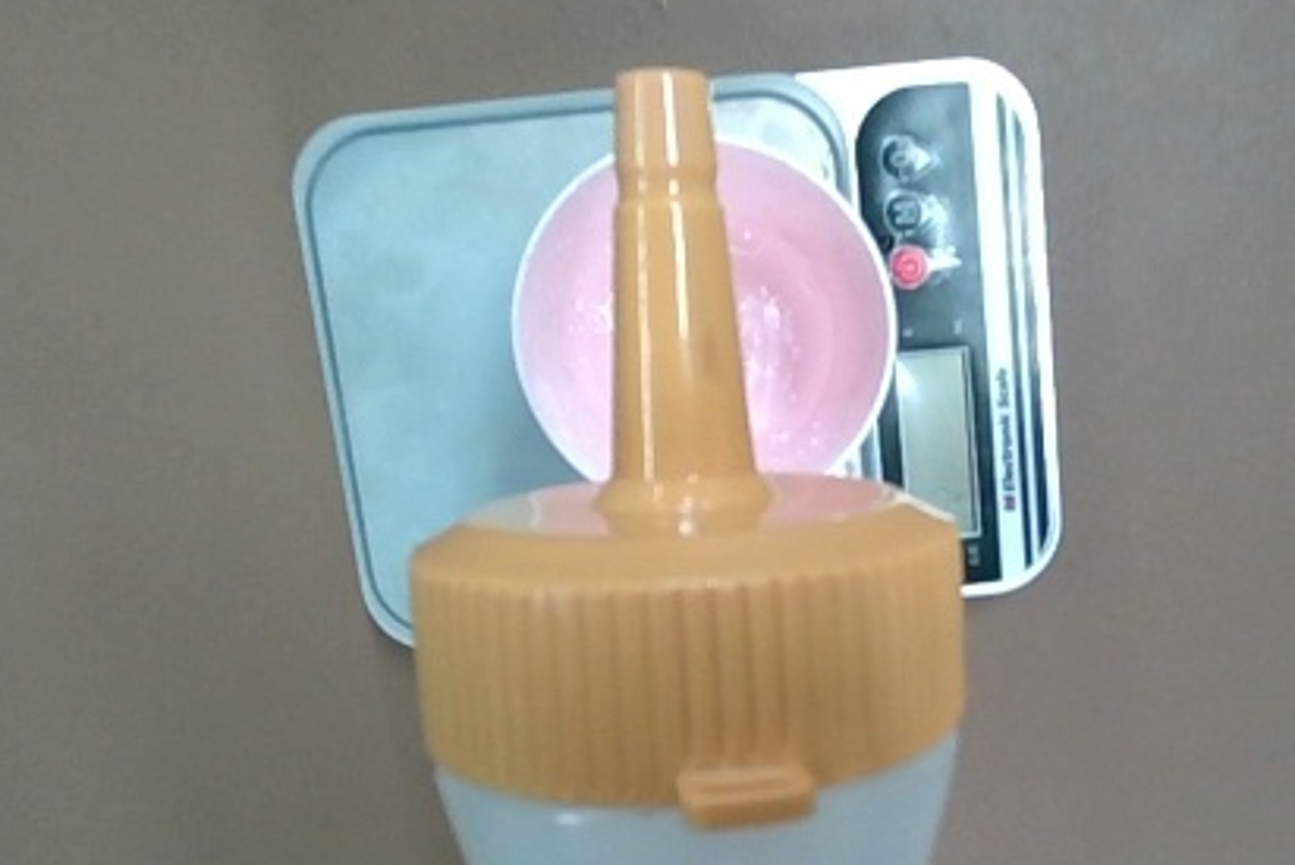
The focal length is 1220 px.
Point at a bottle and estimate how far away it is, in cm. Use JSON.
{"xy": [696, 658], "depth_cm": 10.3}
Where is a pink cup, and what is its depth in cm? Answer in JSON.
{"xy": [812, 297], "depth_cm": 24.9}
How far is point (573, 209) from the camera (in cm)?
23.9
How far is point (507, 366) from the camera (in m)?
0.33
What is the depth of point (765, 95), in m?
0.32
